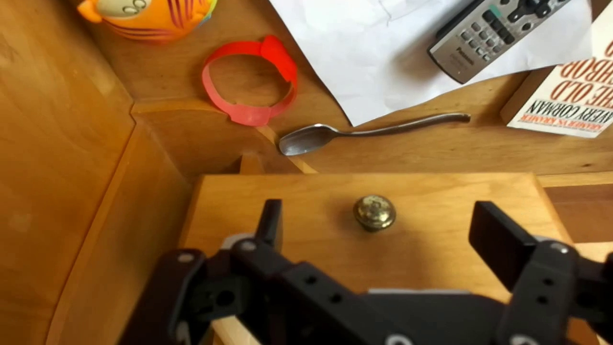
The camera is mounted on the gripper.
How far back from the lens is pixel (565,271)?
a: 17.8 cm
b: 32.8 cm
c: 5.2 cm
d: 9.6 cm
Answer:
d
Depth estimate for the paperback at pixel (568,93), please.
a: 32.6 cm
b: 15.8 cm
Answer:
a
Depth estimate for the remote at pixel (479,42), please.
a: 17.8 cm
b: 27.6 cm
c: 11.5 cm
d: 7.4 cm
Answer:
b
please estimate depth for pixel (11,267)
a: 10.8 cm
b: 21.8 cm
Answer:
b
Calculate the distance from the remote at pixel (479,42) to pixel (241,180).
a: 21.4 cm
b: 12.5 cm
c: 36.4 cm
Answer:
a
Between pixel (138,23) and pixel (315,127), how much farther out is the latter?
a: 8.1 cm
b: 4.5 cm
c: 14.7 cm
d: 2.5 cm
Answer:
c
